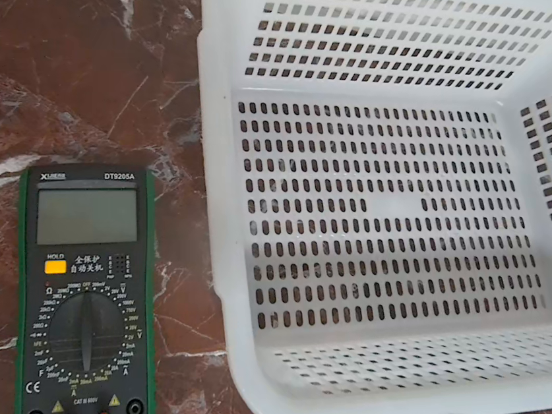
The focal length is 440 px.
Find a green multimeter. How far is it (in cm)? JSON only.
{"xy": [85, 210], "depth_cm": 29.2}
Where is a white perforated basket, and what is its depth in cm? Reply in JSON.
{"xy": [472, 251], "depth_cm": 36.8}
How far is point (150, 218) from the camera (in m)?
0.302
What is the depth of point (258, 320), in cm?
32.2
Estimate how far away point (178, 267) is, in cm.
31.9
